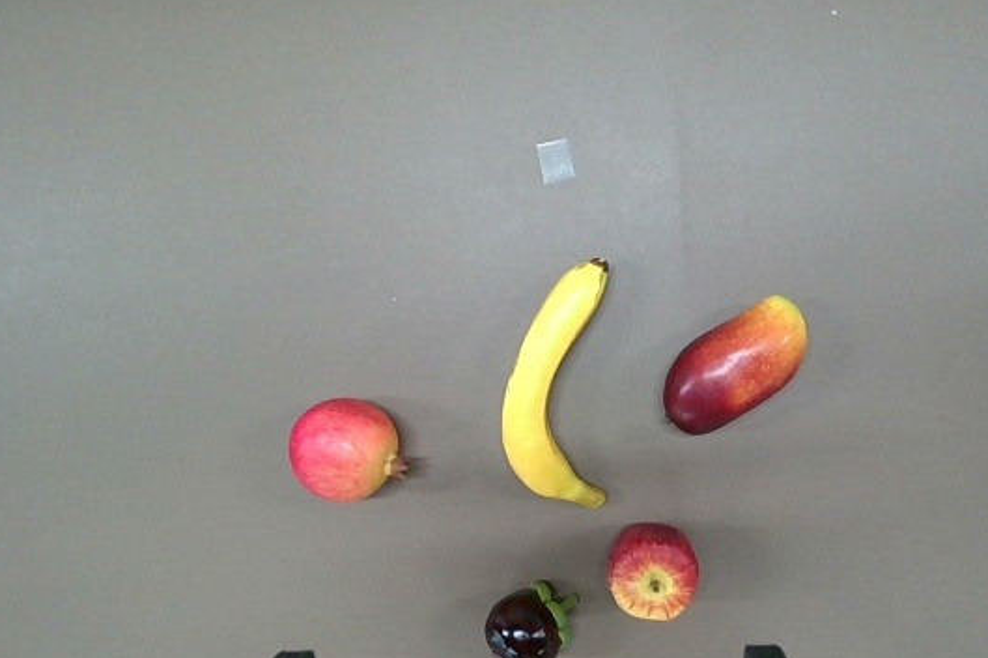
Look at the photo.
<question>How far should the jaws open to grab the apple at (x=650, y=572)?</question>
<answer>6.6 centimeters</answer>
<question>Report the depth value at the banana at (x=542, y=389).</question>
<answer>54.0 centimeters</answer>
